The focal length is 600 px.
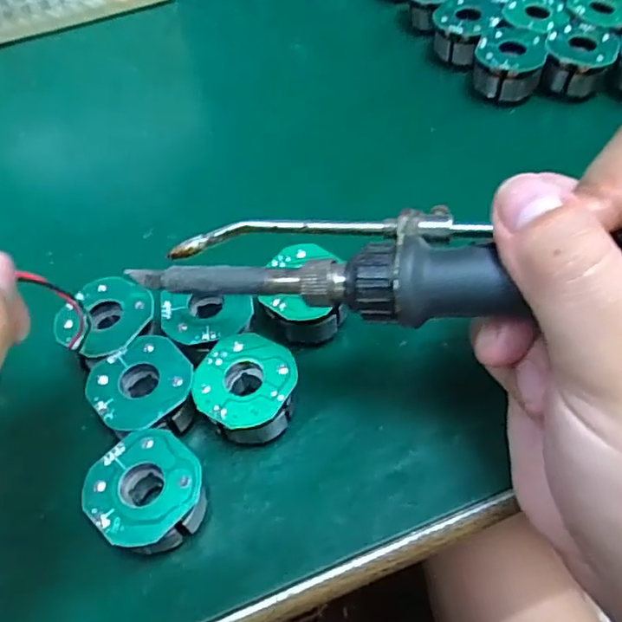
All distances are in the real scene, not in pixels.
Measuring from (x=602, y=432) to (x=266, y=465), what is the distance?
102mm

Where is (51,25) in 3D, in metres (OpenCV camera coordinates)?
(-0.147, -0.162, 0.339)

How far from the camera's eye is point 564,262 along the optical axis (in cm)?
11.6

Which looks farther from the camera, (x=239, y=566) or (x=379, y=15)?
(x=379, y=15)

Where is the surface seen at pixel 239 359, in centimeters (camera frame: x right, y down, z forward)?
(-2.2, 1.5, 18.7)

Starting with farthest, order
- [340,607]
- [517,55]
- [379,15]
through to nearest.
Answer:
[340,607]
[379,15]
[517,55]

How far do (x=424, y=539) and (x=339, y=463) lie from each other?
0.109 feet

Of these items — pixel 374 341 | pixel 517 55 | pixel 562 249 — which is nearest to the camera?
pixel 562 249

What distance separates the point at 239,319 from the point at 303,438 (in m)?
0.04

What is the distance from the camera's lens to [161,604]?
168 mm

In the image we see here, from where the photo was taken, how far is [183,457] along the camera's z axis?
170 millimetres

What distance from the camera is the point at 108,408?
180 mm

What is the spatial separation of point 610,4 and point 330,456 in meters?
0.25

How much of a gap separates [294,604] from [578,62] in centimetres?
24.7

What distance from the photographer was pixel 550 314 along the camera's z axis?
0.400 feet

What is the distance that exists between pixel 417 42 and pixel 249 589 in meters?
0.27

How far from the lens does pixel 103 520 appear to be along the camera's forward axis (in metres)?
0.16

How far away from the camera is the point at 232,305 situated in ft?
0.66

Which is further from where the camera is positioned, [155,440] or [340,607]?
[340,607]

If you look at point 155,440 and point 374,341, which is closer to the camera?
point 155,440

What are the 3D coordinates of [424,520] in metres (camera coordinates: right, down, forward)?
(0.033, 0.061, 0.174)

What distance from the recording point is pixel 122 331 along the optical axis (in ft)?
0.65

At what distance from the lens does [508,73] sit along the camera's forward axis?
0.879 ft
